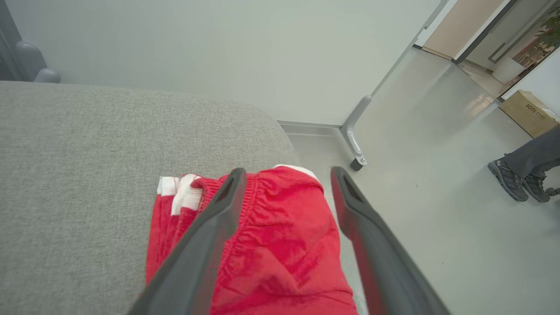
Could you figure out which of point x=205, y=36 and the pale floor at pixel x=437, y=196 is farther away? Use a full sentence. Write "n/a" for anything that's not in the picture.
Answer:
In this photo, of point x=205, y=36 and the pale floor at pixel x=437, y=196, the more distant one is the pale floor at pixel x=437, y=196.
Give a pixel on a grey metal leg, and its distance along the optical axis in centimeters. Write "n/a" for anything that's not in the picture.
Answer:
x=354, y=144, 93.3 cm
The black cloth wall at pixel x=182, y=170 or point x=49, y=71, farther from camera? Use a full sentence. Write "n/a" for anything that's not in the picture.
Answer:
n/a
